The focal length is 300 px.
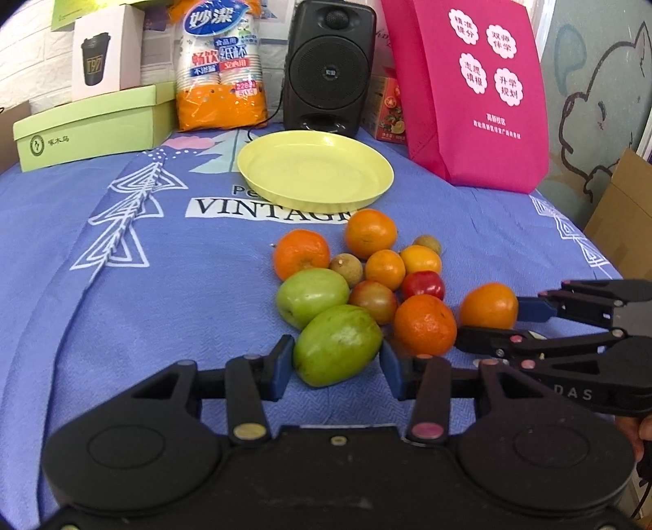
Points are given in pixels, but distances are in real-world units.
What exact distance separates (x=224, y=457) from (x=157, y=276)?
0.648ft

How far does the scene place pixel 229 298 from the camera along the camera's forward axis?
20.9cm

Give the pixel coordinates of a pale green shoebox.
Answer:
(89, 126)

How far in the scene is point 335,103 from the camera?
43.5cm

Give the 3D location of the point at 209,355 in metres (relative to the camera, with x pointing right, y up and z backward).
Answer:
(-0.077, -0.052, -0.171)

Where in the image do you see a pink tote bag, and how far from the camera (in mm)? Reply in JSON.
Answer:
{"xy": [476, 89], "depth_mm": 405}

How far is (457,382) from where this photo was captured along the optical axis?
0.292 feet

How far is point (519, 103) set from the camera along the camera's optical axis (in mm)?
440

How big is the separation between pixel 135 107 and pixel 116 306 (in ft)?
1.045

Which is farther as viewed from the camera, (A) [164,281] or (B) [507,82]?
(B) [507,82]

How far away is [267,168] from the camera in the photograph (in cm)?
36.1

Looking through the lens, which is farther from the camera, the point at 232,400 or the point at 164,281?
the point at 164,281

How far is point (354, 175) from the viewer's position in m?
0.384

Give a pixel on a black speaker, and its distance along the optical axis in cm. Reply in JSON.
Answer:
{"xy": [330, 65], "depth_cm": 39.2}

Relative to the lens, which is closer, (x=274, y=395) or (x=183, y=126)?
(x=274, y=395)

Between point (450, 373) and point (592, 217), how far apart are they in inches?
51.11

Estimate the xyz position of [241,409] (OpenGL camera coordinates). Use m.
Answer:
(-0.023, -0.035, -0.068)

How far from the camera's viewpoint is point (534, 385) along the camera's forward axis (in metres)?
0.072

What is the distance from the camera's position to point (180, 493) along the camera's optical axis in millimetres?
39

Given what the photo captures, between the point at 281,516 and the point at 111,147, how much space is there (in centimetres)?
50.7
